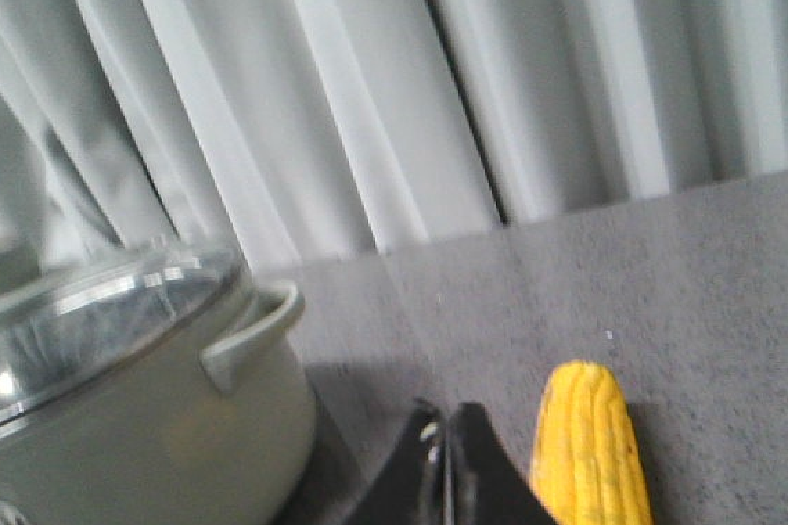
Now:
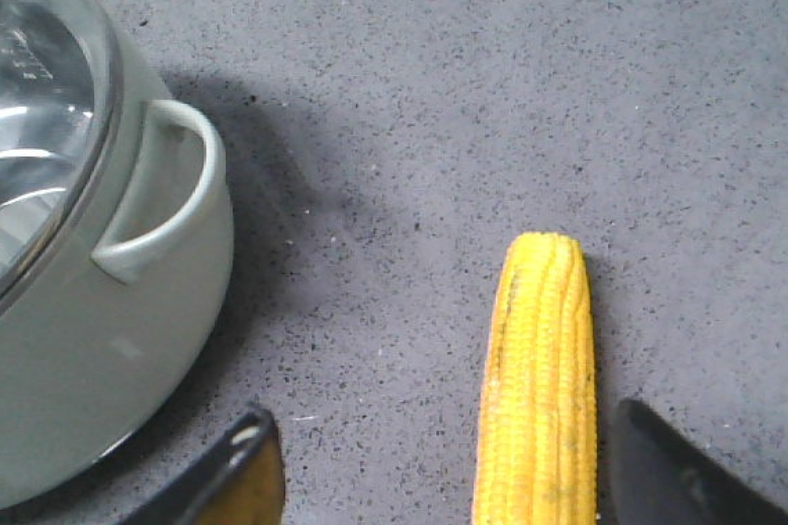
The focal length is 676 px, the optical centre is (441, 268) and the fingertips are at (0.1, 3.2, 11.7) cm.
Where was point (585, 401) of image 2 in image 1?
[626, 461]
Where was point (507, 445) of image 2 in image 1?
[548, 490]
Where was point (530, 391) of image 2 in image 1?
[567, 450]
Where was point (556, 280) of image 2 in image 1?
[585, 383]
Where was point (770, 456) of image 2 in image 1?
out of view
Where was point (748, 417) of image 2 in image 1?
out of view
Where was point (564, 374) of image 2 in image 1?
[600, 439]
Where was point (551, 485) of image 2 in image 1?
[593, 509]
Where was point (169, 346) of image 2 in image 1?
[251, 484]
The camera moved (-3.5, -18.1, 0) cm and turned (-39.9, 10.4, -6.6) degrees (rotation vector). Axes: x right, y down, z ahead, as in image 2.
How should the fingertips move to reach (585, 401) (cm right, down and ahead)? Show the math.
In image 1: (626, 461)
Lens distortion: small
With the camera's turn undone = (626, 461) rotated by (39.9, -10.4, 6.6) degrees = (505, -17)
Shift in y = -17 - 401 = -418 px
Pixels from centre = -17 - 268 = -285 px
Depth = (focal length * move down - pixels from centre * move ahead) / shift = (676 * (-18.1) - (-285) * 0) / (-418) = (-12235.6 - 0) / (-418) = -12235.6 / (-418) = 29.3 cm
Right of the camera = (x - centre x) * depth / focal length = (585 - 441) * 29.3 / 676 = 6.2 cm
Down from the camera = (y - centre y) * depth / focal length = (401 - 268) * 29.3 / 676 = 5.8 cm
From the fingertips = (right, down, depth) - fingertips = (6.2, 5.8, 29.3) - (0.1, 3.2, 11.7) = (6.1, 2.6, 17.6) cm
Would the fingertips close on that exact spot? no
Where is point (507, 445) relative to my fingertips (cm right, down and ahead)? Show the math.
In image 1: (548, 490)
Lens distortion: small
With the camera's turn undone = (548, 490) rotated by (39.9, -10.4, 6.6) degrees = (422, 2)
Shift in y = 2 - 445 = -443 px
Pixels from centre = 2 - 268 = -266 px
Depth = (focal length * move down - pixels from centre * move ahead) / shift = (676 * (-18.1) - (-266) * 0) / (-443) = (-12235.6 - 0) / (-443) = -12235.6 / (-443) = 27.6 cm
Right of the camera = (x - centre x) * depth / focal length = (507 - 441) * 27.6 / 676 = 2.7 cm
Down from the camera = (y - centre y) * depth / focal length = (445 - 268) * 27.6 / 676 = 7.2 cm
From the fingertips = (right, down, depth) - fingertips = (2.7, 7.2, 27.6) - (0.1, 3.2, 11.7) = (2.6, 4.0, 15.9) cm
Would the fingertips close on that exact spot? no
